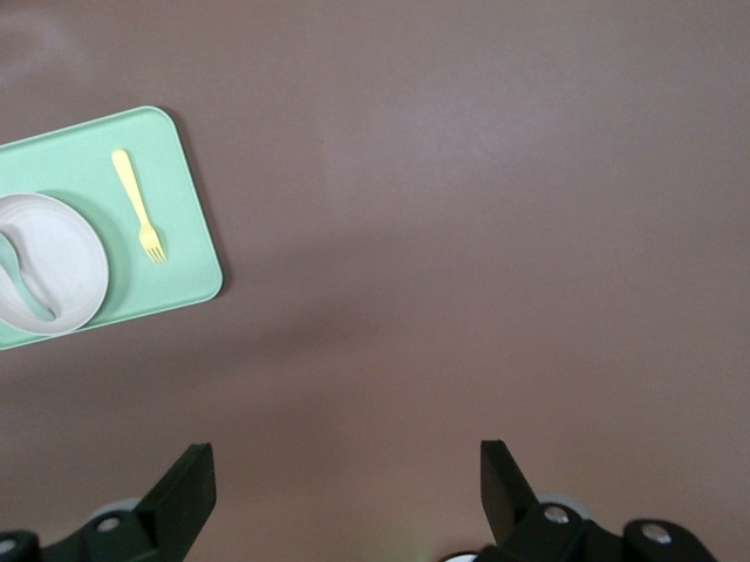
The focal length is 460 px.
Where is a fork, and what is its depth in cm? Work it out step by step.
Location: (149, 240)
Opposite edges: (116, 149), (158, 262)
Size in the image = sqrt((158 - 116)**2 + (262 - 149)**2) = 121 px
Actual size ~ 15.7 cm
Distance from the camera = focal length * actual size / size in the image = 460 * 15.7 / 121 = 59.7 cm
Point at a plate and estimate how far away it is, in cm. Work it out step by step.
Location: (59, 246)
Opposite edges: (54, 198), (54, 335)
Size in the image = 335 - 198 = 137 px
Actual size ~ 19.1 cm
Distance from the camera = focal length * actual size / size in the image = 460 * 19.1 / 137 = 64.1 cm
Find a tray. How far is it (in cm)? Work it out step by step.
Location: (63, 164)
Opposite edges: (80, 124), (134, 317)
Size in the image = sqrt((134 - 80)**2 + (317 - 124)**2) = 200 px
Actual size ~ 26.8 cm
Distance from the camera = focal length * actual size / size in the image = 460 * 26.8 / 200 = 61.6 cm
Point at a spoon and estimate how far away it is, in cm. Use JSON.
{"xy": [8, 256], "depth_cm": 61.1}
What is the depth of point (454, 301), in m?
0.631
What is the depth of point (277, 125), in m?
0.588
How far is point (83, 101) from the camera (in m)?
0.589
